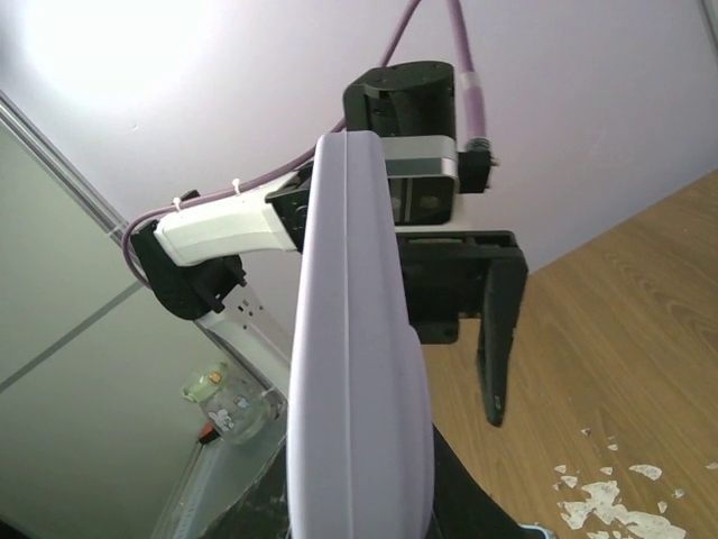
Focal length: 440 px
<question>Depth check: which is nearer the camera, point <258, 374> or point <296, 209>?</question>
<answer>point <296, 209></answer>
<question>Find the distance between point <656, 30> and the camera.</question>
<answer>678 mm</answer>
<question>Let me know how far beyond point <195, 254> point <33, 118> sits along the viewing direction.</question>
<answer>298 mm</answer>
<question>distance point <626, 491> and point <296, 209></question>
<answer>408 mm</answer>
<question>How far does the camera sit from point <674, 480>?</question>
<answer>401 mm</answer>
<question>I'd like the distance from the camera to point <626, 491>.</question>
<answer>418 mm</answer>
